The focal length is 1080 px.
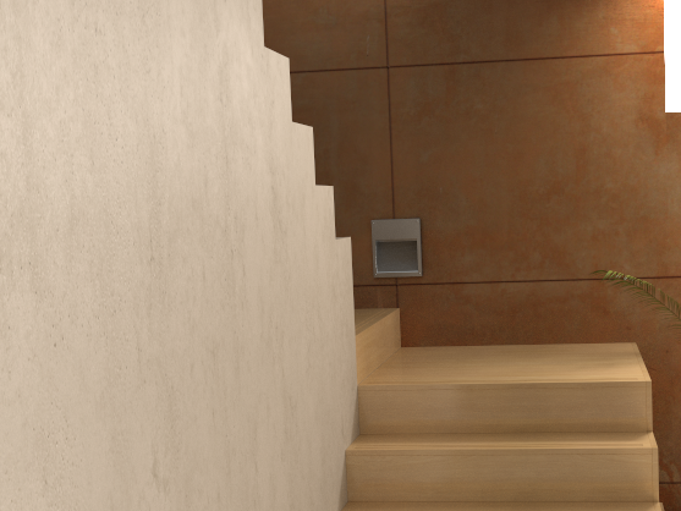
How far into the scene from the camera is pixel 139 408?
6.63 ft

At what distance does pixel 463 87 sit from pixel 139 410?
10.1 ft

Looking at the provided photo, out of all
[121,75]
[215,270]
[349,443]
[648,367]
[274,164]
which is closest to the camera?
[121,75]

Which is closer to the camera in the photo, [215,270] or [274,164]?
[215,270]

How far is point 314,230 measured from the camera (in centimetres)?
338

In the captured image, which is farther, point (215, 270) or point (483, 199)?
point (483, 199)

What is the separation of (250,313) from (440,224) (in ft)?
7.42

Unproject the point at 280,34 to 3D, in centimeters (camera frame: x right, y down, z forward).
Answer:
(-26, -99, 495)

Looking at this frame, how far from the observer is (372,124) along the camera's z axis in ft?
16.0

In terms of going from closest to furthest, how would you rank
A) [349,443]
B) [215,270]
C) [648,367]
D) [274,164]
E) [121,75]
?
[121,75] → [215,270] → [274,164] → [349,443] → [648,367]

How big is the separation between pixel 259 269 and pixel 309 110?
225 centimetres

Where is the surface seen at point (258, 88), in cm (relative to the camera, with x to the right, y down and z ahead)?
(-21, -43, 284)

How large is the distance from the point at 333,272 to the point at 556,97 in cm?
164

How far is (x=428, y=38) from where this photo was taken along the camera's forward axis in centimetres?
480

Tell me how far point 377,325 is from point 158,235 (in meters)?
2.29

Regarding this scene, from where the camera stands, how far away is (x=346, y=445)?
3.72 metres

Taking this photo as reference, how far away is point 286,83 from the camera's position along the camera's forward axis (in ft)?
10.2

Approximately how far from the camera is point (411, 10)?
15.8 ft

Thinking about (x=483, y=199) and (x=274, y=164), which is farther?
(x=483, y=199)

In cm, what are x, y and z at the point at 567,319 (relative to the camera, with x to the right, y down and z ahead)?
(101, 28, 474)

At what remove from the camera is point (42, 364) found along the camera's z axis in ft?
5.48

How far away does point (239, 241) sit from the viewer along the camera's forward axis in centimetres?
263

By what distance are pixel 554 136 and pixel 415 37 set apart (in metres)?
0.76
